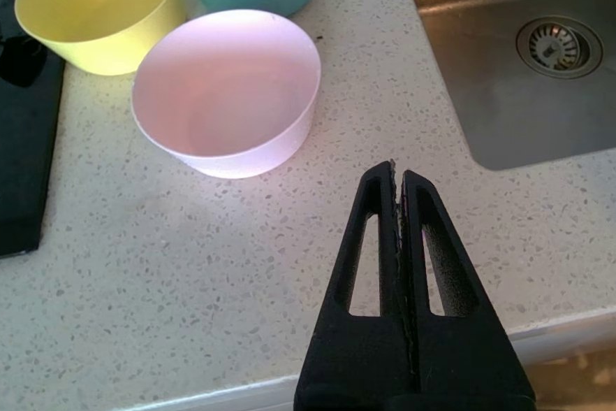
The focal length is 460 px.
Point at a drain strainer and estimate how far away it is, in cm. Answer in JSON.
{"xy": [559, 45], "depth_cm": 64.8}
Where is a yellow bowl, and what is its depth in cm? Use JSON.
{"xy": [100, 6], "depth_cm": 37.2}
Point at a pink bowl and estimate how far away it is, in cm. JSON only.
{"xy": [230, 73], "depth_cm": 32.4}
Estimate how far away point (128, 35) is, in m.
0.32
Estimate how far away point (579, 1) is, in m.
0.69
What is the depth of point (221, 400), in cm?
25.4
